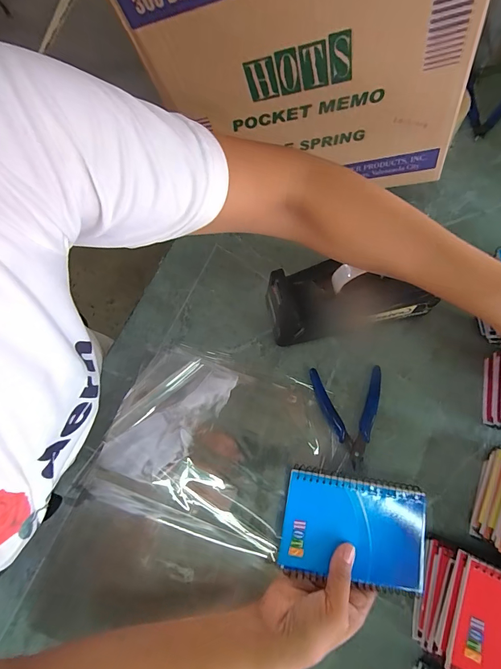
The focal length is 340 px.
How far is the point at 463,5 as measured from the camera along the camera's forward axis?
285 mm

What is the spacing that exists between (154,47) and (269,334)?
1.069ft

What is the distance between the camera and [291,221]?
0.285m

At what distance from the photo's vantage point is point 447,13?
292mm

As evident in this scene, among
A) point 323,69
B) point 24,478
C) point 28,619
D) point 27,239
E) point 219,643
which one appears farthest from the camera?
point 28,619

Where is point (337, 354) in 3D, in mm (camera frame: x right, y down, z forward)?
(112, 25, 443)

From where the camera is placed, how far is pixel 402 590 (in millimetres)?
317

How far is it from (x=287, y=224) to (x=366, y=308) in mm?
155

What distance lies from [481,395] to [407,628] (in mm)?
265

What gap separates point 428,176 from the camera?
442 mm

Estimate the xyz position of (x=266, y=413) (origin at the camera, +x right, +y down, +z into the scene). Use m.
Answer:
(0.020, 0.100, 0.435)

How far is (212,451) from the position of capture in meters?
0.430

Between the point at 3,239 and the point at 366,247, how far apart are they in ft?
0.794

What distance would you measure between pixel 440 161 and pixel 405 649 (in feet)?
1.765

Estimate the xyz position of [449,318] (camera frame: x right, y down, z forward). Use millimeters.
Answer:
(265, -22, 458)

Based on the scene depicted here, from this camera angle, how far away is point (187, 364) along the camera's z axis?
449 mm

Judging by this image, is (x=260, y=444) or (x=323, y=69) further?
(x=260, y=444)

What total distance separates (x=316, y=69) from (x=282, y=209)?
0.571ft

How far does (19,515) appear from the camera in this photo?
0.241 meters

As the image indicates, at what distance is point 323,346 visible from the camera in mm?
448

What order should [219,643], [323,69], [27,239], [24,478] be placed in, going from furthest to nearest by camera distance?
1. [323,69]
2. [219,643]
3. [24,478]
4. [27,239]

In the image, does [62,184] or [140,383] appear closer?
[62,184]

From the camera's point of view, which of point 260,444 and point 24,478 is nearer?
point 24,478
